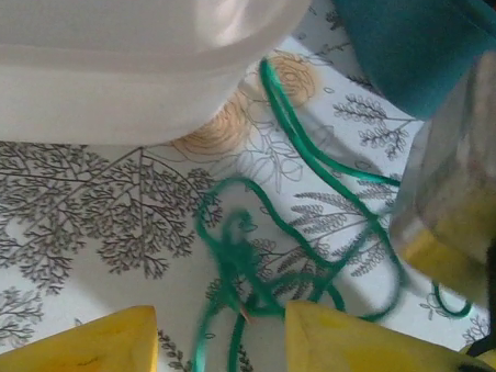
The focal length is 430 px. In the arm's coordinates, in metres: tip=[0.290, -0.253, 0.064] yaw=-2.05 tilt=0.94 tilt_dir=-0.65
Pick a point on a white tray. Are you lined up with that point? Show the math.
White tray: at (79, 14)
Spot straight below the gripper: (187, 342)
Offset right in the picture ≈ -0.049 m
Offset up in the picture ≈ 0.124 m
Picture right, in the arm's axes = (cos(yaw), sin(yaw)) = (cos(-2.05), sin(-2.05)) = (-0.461, -0.887)
Picture up, in the arm's axes = (-sin(yaw), cos(yaw)) = (0.887, -0.461)
Move = offset right × picture right + offset up × picture up = -0.049 × (-0.461, -0.887) + 0.124 × (0.887, -0.461) = (0.133, -0.014) m
New position = tip + move = (0.290, -0.253) + (0.133, -0.014) = (0.423, -0.267) m
Length of the move = √(0.133² + (-0.014)²) = 0.134 m
Lined up (within 0.02 m)? 0.134 ≥ 0.02, so no
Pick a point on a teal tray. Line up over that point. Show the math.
Teal tray: at (385, 25)
Spot straight below the gripper: (187, 342)
Offset right in the picture ≈ 0.069 m
Offset up in the picture ≈ 0.112 m
Picture right, in the arm's axes = (cos(yaw), sin(yaw)) = (cos(-2.05), sin(-2.05)) = (-0.461, -0.887)
Picture up, in the arm's axes = (-sin(yaw), cos(yaw)) = (0.887, -0.461)
Move = offset right × picture right + offset up × picture up = 0.069 × (-0.461, -0.887) + 0.112 × (0.887, -0.461) = (0.068, -0.113) m
New position = tip + move = (0.290, -0.253) + (0.068, -0.113) = (0.358, -0.366) m
Length of the move = √(0.068² + (-0.113)²) = 0.132 m
Lined up already (within 0.02 m)? 0.132 ≥ 0.02, so no
